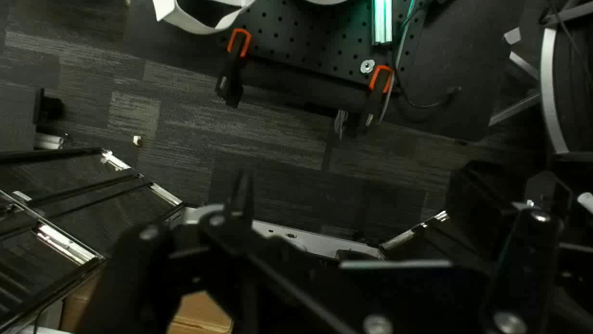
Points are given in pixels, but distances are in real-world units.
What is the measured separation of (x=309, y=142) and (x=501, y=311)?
1.368m

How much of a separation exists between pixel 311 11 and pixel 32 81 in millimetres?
1411

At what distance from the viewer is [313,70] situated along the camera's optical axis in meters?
0.501

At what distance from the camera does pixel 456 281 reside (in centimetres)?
9.0

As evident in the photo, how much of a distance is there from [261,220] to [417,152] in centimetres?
69.0

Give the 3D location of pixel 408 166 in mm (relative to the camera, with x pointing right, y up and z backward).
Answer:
(453, 3, -1440)

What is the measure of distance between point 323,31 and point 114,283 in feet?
1.547

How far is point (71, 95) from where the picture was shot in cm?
140.5

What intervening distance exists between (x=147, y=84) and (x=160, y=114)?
0.128 m

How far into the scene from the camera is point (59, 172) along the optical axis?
3.233 feet

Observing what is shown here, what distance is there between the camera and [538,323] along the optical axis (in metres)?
0.069

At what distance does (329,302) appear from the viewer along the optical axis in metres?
0.072

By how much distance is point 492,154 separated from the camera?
1438 millimetres

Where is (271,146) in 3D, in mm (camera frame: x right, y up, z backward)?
(-103, 81, -1431)

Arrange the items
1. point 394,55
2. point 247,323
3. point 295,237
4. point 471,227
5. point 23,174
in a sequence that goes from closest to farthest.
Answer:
point 247,323
point 471,227
point 394,55
point 23,174
point 295,237

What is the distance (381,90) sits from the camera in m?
0.498

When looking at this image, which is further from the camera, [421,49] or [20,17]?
[20,17]

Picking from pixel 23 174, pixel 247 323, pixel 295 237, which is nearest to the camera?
pixel 247 323

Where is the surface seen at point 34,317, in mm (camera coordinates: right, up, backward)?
(-430, -247, -580)

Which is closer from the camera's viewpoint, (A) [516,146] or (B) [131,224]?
(B) [131,224]

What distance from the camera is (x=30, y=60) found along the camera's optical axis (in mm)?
1394

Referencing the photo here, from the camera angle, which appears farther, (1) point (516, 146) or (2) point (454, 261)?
(1) point (516, 146)

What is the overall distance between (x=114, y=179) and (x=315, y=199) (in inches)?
28.96
